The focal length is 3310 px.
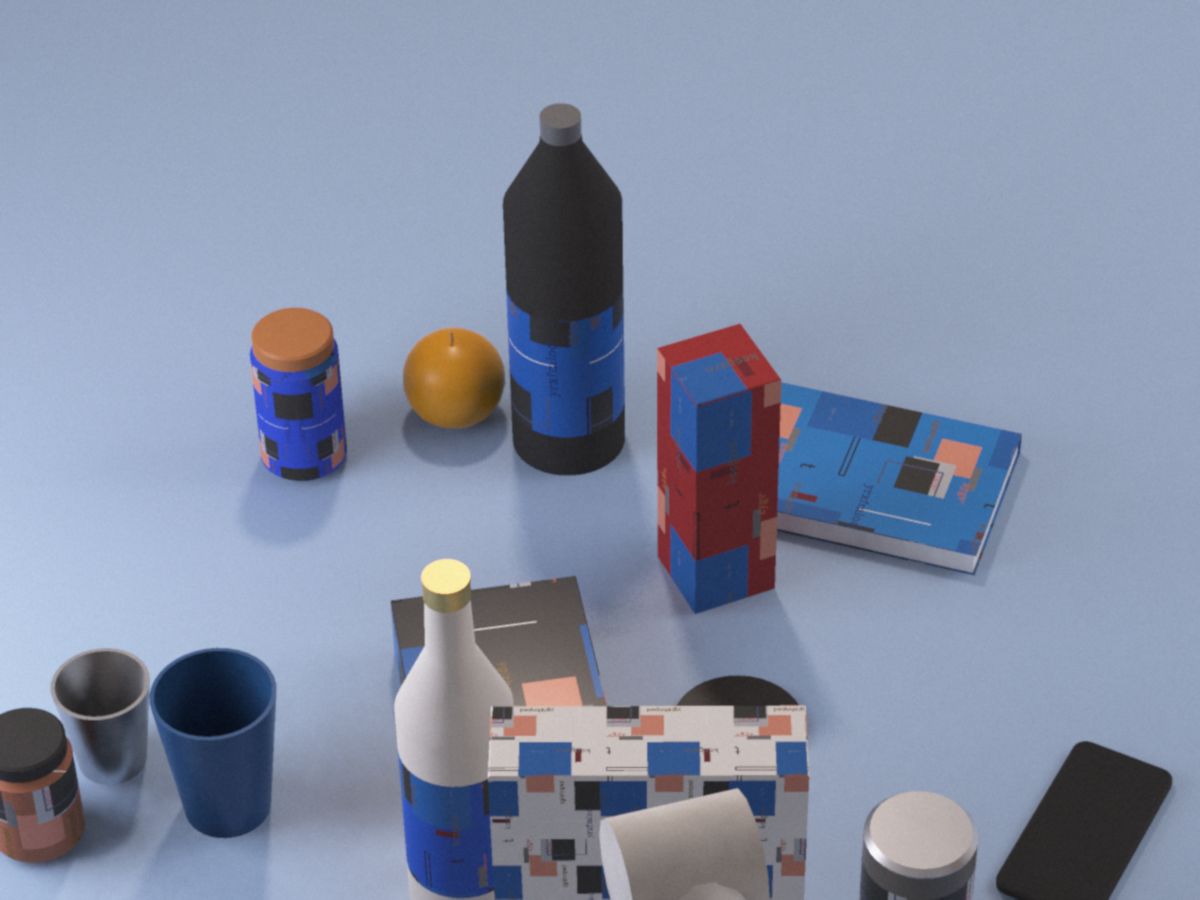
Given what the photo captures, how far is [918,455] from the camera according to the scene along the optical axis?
2.529 m

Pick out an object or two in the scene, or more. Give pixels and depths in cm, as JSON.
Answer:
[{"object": "cup", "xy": [104, 712], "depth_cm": 233.8}, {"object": "book", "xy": [890, 478], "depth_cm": 251.0}]

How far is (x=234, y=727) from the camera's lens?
2295mm

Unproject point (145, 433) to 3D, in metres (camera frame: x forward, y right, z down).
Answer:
(2.591, -0.356, -0.013)

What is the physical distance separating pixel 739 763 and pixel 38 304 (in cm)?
100.4

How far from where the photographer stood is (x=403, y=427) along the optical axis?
259.2 centimetres

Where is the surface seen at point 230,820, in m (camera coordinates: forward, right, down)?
(2.266, -0.253, 0.254)

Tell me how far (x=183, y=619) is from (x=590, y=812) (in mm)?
595

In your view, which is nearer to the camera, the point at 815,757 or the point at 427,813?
the point at 427,813

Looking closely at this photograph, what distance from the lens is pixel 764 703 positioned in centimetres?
236.2

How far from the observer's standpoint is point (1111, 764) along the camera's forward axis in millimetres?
2309

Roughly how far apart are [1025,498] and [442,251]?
0.549m

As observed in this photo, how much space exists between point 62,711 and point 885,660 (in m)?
0.590

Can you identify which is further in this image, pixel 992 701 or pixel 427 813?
pixel 992 701

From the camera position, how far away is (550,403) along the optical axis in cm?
250.0

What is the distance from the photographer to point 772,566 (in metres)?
2.436

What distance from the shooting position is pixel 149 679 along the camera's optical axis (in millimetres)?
2287

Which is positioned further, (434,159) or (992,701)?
(434,159)
